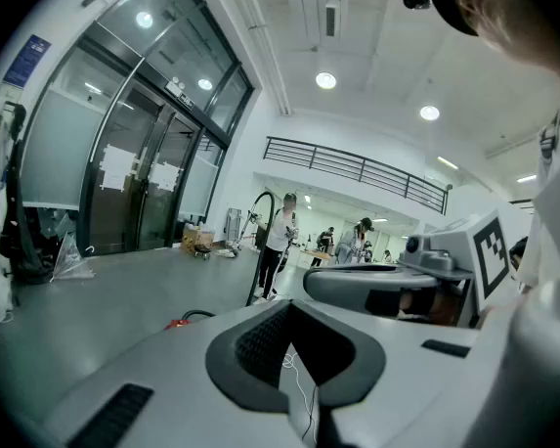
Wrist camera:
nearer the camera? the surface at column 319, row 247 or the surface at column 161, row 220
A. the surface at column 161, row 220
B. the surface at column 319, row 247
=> A.
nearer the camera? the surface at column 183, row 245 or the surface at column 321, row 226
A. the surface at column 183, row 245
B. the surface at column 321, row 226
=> A.
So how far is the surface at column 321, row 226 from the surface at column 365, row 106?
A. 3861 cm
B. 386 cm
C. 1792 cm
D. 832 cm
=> B.
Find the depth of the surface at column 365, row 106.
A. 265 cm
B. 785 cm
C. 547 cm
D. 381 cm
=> A.
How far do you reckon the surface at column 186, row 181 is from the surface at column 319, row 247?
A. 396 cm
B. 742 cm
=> A.
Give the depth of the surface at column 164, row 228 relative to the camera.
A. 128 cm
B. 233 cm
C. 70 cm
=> B.
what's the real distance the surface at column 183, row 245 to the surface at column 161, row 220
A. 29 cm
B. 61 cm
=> B.
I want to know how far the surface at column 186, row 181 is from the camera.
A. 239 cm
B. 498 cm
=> A.
